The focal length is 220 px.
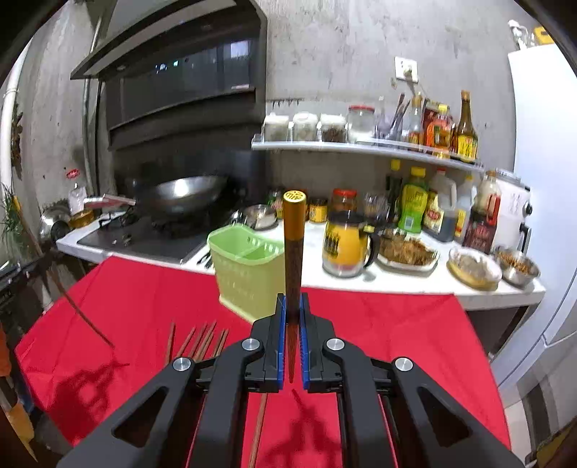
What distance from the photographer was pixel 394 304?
406 mm

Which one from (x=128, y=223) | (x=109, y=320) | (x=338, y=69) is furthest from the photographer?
(x=128, y=223)

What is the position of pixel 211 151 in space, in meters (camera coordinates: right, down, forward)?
(-0.320, -0.385, 0.799)

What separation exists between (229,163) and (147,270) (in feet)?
1.71

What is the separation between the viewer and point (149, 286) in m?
0.45

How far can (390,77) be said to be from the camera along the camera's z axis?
563 mm

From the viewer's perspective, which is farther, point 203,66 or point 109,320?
point 203,66

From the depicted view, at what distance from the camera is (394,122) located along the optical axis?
1.869ft

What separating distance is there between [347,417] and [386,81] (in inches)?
34.89

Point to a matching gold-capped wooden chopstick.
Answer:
(294, 252)

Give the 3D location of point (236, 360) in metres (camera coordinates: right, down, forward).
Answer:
(-0.019, 0.039, 0.068)

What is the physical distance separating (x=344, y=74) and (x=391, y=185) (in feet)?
1.45

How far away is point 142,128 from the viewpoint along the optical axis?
0.77 meters

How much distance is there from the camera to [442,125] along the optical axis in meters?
0.52

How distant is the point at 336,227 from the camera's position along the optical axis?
18.05 inches

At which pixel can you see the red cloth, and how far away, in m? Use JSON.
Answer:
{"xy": [379, 331], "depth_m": 0.346}

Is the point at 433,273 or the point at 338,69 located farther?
the point at 338,69

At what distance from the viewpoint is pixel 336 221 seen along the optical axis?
464mm

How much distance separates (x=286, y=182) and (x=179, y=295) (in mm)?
573
